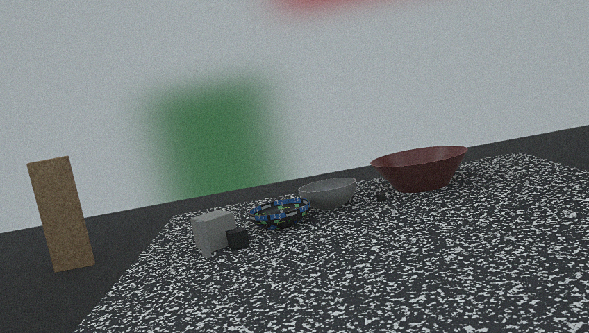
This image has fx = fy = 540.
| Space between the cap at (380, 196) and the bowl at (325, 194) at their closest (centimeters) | 4.2 |
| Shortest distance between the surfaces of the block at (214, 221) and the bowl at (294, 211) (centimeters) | 4.3 |
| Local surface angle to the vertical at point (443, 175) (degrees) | 36 |
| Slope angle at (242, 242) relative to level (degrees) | 90 |
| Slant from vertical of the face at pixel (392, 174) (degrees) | 36 |
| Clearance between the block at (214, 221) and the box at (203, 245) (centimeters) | 1.3 |
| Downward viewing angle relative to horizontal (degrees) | 8 |
